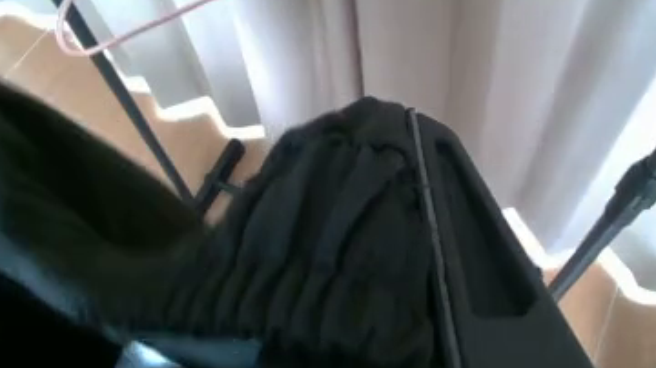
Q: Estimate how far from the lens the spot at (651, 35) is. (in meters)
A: Its depth is about 0.652 m.
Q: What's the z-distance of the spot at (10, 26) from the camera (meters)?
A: Somewhere near 1.777 m.
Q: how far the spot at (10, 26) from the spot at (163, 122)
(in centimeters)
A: My estimate is 64.6 cm.
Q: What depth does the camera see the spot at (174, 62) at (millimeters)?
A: The spot at (174, 62) sits about 1380 mm away.
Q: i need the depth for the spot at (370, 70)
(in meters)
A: Roughly 0.952 m from the viewpoint.
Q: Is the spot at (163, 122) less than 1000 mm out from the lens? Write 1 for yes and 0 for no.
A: 0
